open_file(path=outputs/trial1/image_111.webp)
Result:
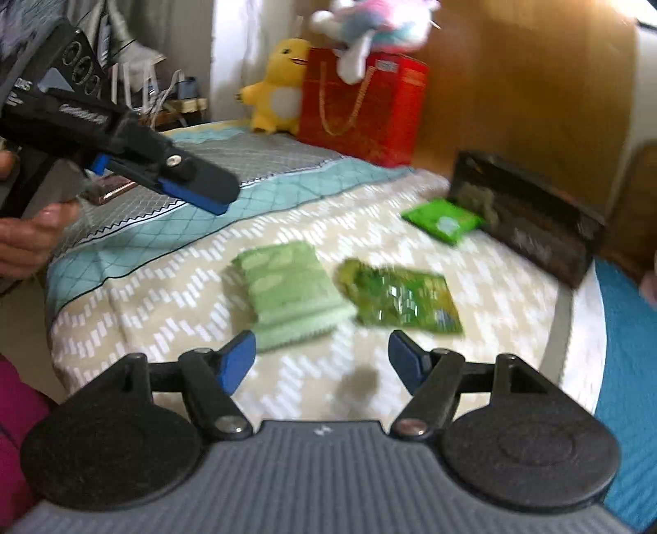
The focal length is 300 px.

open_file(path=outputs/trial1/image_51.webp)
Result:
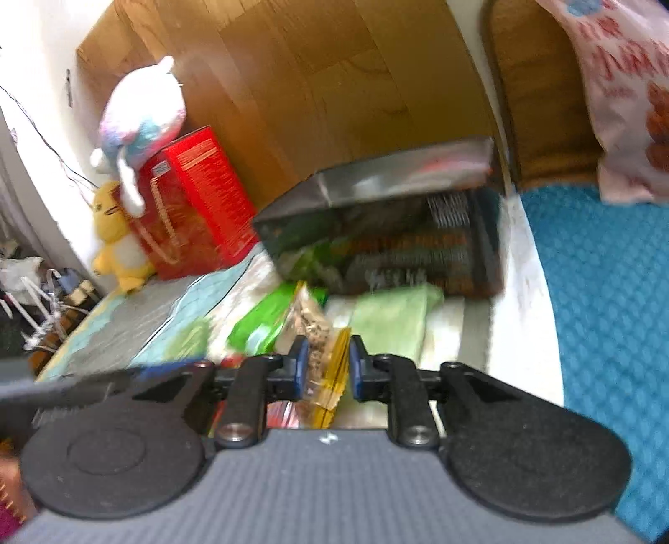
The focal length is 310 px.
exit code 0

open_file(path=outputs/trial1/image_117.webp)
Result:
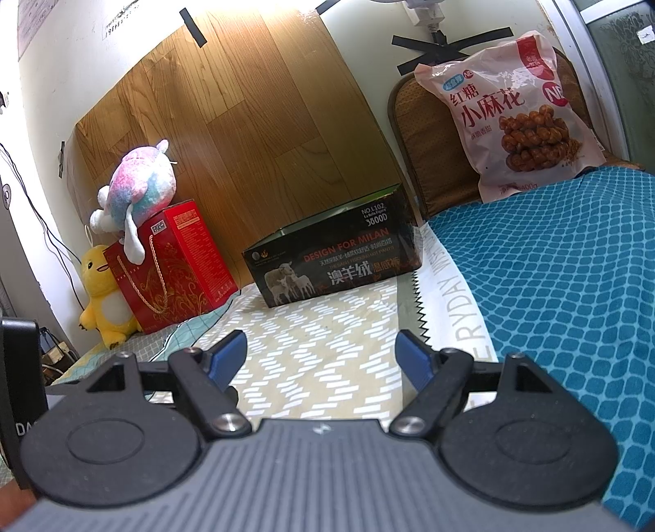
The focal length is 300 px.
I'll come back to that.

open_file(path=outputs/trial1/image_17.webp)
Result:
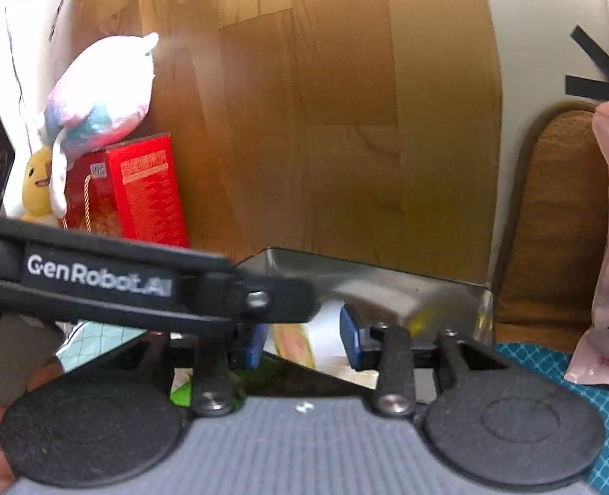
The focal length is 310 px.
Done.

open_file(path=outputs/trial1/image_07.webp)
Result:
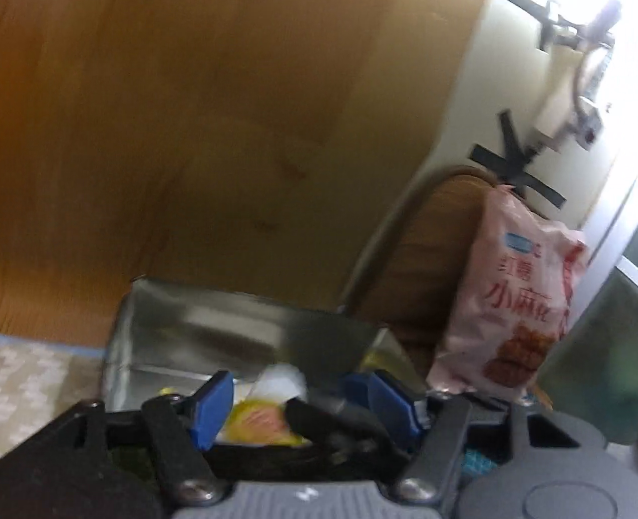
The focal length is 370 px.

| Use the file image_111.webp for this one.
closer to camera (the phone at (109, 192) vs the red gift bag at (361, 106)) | The phone |
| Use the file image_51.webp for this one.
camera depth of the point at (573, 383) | 110 millimetres |
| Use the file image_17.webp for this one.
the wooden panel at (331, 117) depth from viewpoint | 265 millimetres |
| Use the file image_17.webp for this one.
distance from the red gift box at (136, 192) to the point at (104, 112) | 100 millimetres |
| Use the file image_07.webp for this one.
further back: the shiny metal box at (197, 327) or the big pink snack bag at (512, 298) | The big pink snack bag |
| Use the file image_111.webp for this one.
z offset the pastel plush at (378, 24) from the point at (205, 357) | 254 millimetres |
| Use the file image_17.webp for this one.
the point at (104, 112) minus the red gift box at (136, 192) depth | -58 millimetres |
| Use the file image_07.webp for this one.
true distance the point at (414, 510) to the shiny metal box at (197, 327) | 221 millimetres |
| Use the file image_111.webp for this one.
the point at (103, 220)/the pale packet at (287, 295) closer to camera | The pale packet at (287, 295) |
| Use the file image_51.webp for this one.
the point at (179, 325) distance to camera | 344 millimetres |
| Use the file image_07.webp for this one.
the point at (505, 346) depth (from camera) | 364 millimetres |
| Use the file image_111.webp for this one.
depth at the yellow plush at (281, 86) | 544 millimetres |
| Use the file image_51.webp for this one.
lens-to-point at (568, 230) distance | 187 millimetres |
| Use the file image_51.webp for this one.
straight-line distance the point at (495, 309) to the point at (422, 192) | 89 millimetres |
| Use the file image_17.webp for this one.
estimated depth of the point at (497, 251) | 261 millimetres |
